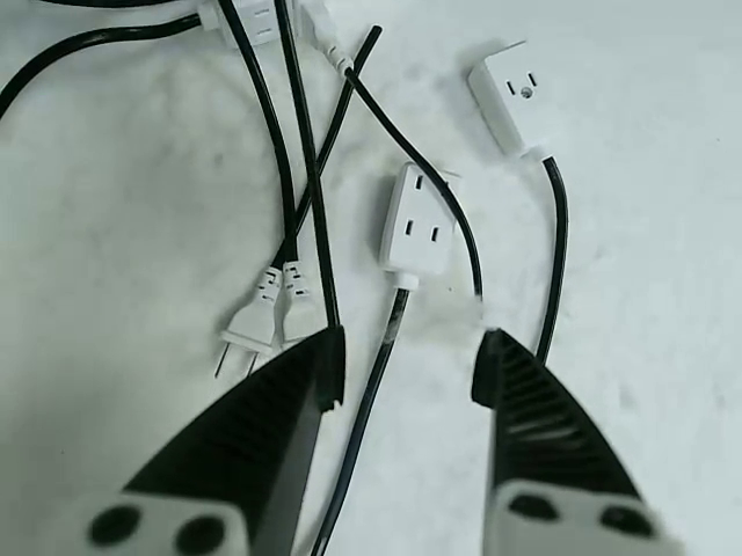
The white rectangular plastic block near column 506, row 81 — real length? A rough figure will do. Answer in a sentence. I'd guess 0.05 m.
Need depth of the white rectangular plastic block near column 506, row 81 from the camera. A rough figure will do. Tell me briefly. Maybe 0.25 m.
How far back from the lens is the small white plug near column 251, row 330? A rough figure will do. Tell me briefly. Looks like 0.23 m.
